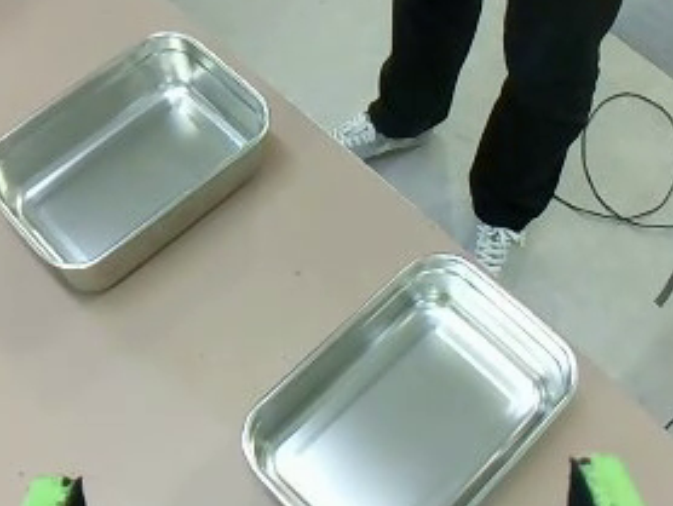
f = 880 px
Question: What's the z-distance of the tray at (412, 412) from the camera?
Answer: about 55.2 centimetres

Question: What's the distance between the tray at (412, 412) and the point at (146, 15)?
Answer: about 39.6 centimetres

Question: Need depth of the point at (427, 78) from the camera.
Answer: about 151.2 centimetres

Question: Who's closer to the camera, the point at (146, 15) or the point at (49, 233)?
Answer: the point at (49, 233)

